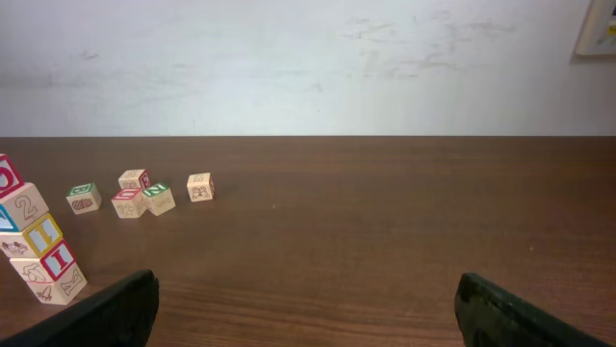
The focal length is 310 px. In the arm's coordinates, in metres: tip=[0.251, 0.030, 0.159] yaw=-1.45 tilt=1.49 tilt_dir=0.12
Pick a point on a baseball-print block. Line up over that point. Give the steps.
Baseball-print block: at (24, 207)
Where the gripper would land: below the image
Offset right in the image ≈ -0.247 m
Offset up in the image ≈ 0.150 m
Image right, in the arm's axes = (cos(yaw), sin(yaw)) = (cos(-1.45), sin(-1.45)) = (0.121, -0.993)
Image up, in the arm's axes = (-sin(yaw), cos(yaw)) = (0.993, 0.121)
Move = offset right * image right + offset up * image up = -0.247 * (0.121, -0.993) + 0.150 * (0.993, 0.121) = (0.119, 0.263) m
Goal = tip + move = (0.251, 0.030) + (0.119, 0.263) = (0.370, 0.293) m
Distance to move = sqrt(0.119^2 + 0.263^2) = 0.289 m
Already lined up (within 0.02 m)? 0.289 >= 0.02, so no
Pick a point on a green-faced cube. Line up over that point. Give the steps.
Green-faced cube: at (157, 194)
Where the gripper would land: below the image
Offset right in the image ≈ -0.210 m
Offset up in the image ≈ 0.284 m
Image right, in the arm's axes = (cos(yaw), sin(yaw)) = (cos(-1.45), sin(-1.45)) = (0.121, -0.993)
Image up, in the arm's axes = (-sin(yaw), cos(yaw)) = (0.993, 0.121)
Move = offset right * image right + offset up * image up = -0.210 * (0.121, -0.993) + 0.284 * (0.993, 0.121) = (0.257, 0.243) m
Goal = tip + move = (0.251, 0.030) + (0.257, 0.243) = (0.508, 0.273) m
Distance to move = sqrt(0.257^2 + 0.243^2) = 0.354 m
Already lined up (within 0.02 m)? 0.354 >= 0.02, so no
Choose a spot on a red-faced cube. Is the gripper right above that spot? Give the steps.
Red-faced cube: at (129, 202)
Where the gripper would land: below the image
Offset right in the image ≈ -0.245 m
Offset up in the image ≈ 0.273 m
Image right, in the arm's axes = (cos(yaw), sin(yaw)) = (cos(-1.45), sin(-1.45)) = (0.121, -0.993)
Image up, in the arm's axes = (-sin(yaw), cos(yaw)) = (0.993, 0.121)
Move = offset right * image right + offset up * image up = -0.245 * (0.121, -0.993) + 0.273 * (0.993, 0.121) = (0.241, 0.276) m
Goal = tip + move = (0.251, 0.030) + (0.241, 0.276) = (0.492, 0.306) m
Distance to move = sqrt(0.241^2 + 0.276^2) = 0.366 m
Lined up (within 0.02 m)? 0.366 >= 0.02, so no
